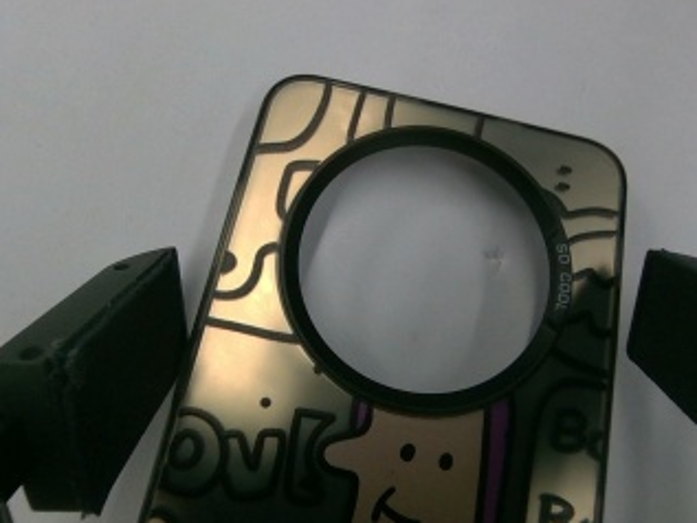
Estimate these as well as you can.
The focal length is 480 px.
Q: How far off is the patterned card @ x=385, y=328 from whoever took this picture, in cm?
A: 10.1 centimeters.
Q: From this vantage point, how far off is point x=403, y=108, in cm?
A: 10.0 centimeters.
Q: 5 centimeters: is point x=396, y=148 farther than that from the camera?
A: Yes.
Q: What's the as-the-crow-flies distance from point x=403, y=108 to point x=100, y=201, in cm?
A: 6.9 centimeters.
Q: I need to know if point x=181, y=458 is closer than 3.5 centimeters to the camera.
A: No.
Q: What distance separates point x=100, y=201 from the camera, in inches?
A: 4.2 inches.
